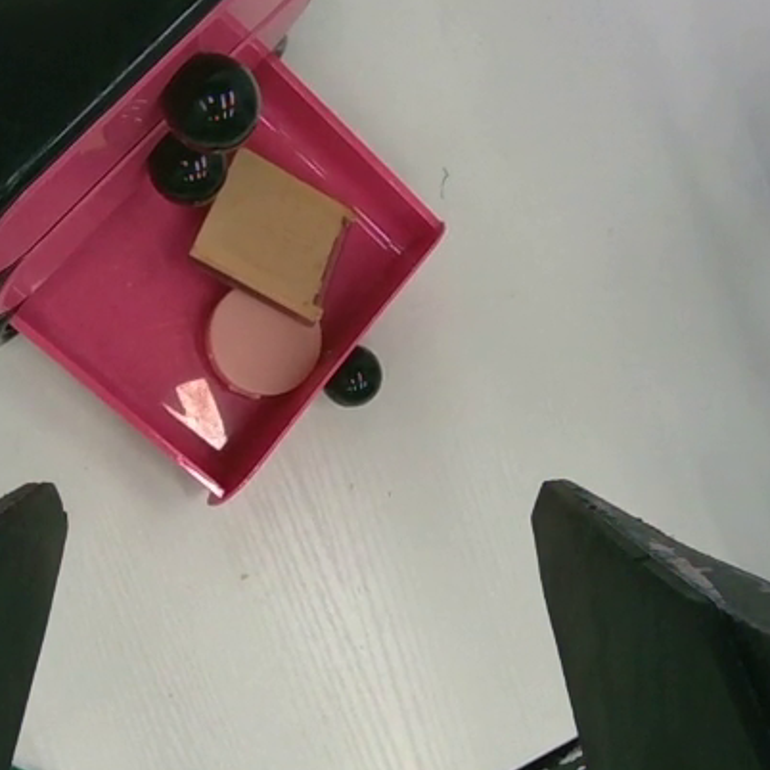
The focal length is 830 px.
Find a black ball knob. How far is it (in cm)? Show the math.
Pixel: (213, 94)
Opposite edges: (163, 102), (259, 102)
Size in the image = 259 - 163 = 96 px
Actual size: about 2.9 cm
Depth = focal length * actual size / size in the image = 830 * 2.9 / 96 = 25.1 cm
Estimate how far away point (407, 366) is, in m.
0.43
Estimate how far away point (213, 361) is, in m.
0.38
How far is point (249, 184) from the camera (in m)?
0.39
